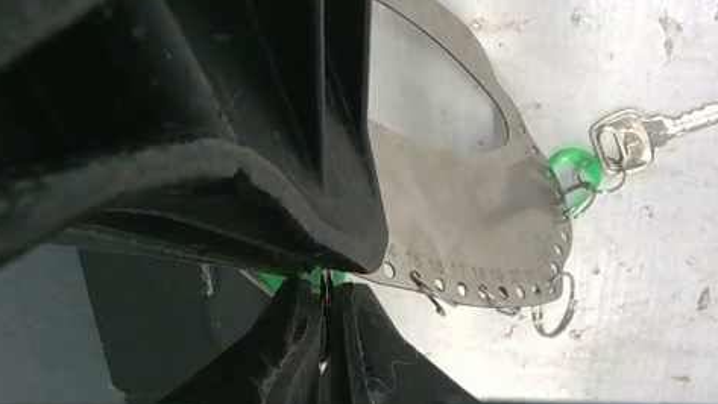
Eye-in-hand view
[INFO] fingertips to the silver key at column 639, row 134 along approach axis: 10.2cm
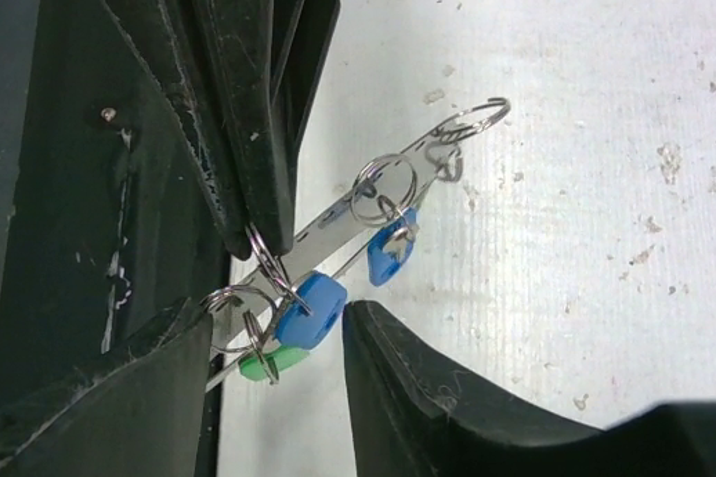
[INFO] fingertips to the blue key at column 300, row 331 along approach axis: 0.5cm
